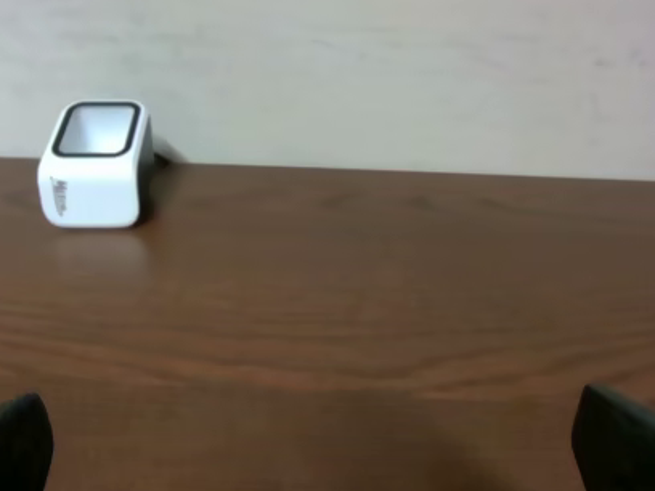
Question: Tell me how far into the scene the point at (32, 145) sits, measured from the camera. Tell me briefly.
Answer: Its depth is about 0.602 metres.

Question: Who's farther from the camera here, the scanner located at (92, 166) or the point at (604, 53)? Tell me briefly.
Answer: The point at (604, 53) is deeper.

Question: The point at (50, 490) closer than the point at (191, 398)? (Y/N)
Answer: Y

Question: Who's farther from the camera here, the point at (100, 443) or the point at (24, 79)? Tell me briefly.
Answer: I'd go with the point at (24, 79).

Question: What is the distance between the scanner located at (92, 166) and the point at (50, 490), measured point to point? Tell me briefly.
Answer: About 0.281 metres apart.

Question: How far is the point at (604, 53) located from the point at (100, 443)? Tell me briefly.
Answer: Estimated: 0.584 metres.

